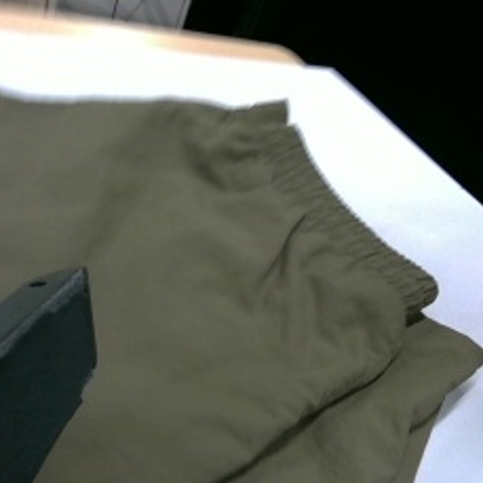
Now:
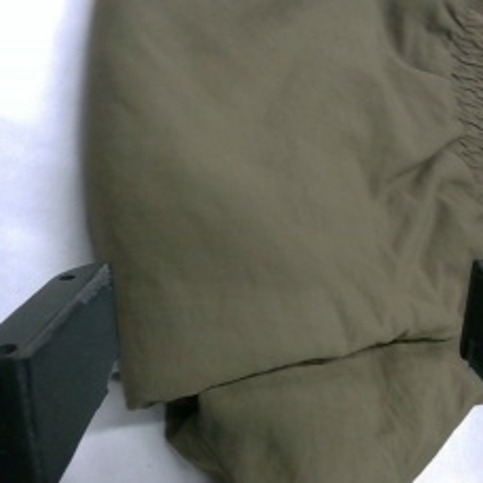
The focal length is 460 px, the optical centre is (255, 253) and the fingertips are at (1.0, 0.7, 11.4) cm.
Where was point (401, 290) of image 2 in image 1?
[299, 371]
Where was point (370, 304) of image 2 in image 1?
[264, 407]
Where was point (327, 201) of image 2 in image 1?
[205, 343]
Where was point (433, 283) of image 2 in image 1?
[335, 344]
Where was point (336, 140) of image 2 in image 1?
[193, 293]
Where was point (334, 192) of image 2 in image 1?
[209, 332]
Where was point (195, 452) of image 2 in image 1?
out of view
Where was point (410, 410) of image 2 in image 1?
[347, 464]
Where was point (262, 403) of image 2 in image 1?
out of view
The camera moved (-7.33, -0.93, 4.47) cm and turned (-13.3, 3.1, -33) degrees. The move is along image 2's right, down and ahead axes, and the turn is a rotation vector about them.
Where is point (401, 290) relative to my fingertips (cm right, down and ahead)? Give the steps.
Match in image 1: (299, 371)
Lens distortion: small
Corrected for the turn = (299, 371) rotated by (13.3, -3.1, 33) degrees = (235, 265)
Disparity in x = 235 − 401 = -166 px
Pixels from centre = 235 − 255 = -20 px
Depth = (focal length × move right − pixels from centre × move ahead) / disparity = (460 × (-7.33) − (-20) × 4.47) / (-166) = (-3371.8 − (-89.4)) / (-166) = -3282.4 / (-166) = 19.8 cm
Right of the camera = (x − centre x) × depth / focal length = (401 − 255) × 19.8 / 460 = 6.3 cm
Down from the camera = (y − centre y) × depth / focal length = (290 − 253) × 19.8 / 460 = 1.6 cm
From the fingertips = (right, down, depth) − fingertips = (6.3, 1.6, 19.8) − (1.0, 0.7, 11.4) = (5.3, 0.9, 8.4) cm
If I closed now, would that point be between the fingertips? no
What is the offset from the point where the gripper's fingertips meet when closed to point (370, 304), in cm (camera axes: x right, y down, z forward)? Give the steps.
Match in image 1: (264, 407)
Lens distortion: small
Corrected for the turn = (264, 407) rotated by (13.3, -3.1, 33) degrees = (188, 275)
Disparity in x = 188 − 370 = -182 px
Pixels from centre = 188 − 255 = -67 px
Depth = (focal length × move right − pixels from centre × move ahead) / disparity = (460 × (-7.33) − (-67) × 4.47) / (-182) = (-3371.8 − (-299.49)) / (-182) = -3072.31 / (-182) = 16.9 cm
Right of the camera = (x − centre x) × depth / focal length = (370 − 255) × 16.9 / 460 = 4.2 cm
Down from the camera = (y − centre y) × depth / focal length = (304 − 253) × 16.9 / 460 = 1.9 cm
From the fingertips = (right, down, depth) − fingertips = (4.2, 1.9, 16.9) − (1.0, 0.7, 11.4) = (3.2, 1.2, 5.5) cm
If I closed now, would that point be between the fingertips? no
